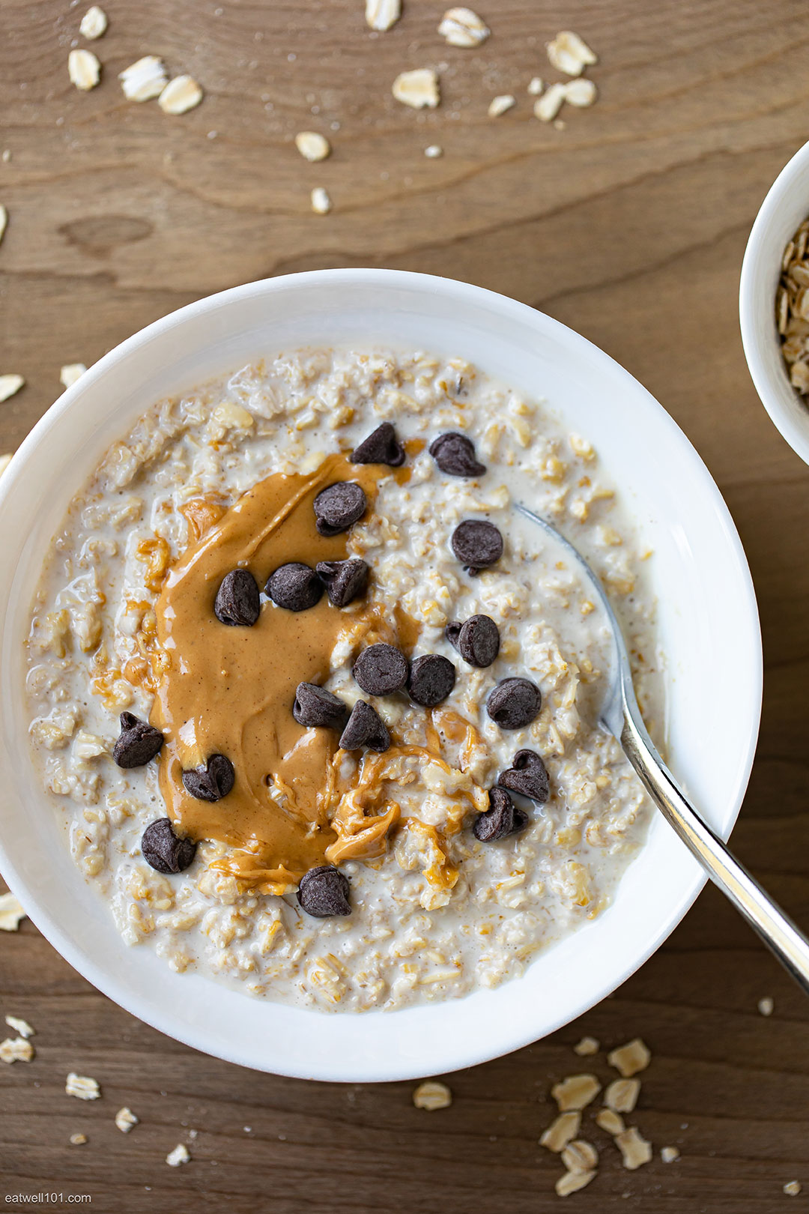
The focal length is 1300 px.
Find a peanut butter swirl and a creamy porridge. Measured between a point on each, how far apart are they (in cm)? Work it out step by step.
Peanut butter swirl: pixel (260, 685), depth ≈ 23.9 cm
Creamy porridge: pixel (344, 680), depth ≈ 24.1 cm
Offset in the image plane ≈ 1.5 cm
Depth offset = 24.1 − 23.9 = 0.2 cm
Straight-line distance = √(offset in the image plane² + depth offset²) = √(1.5² + 0.2²) = 1.5 cm
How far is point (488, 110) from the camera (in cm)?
26.8
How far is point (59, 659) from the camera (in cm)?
24.9
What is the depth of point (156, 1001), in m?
0.25
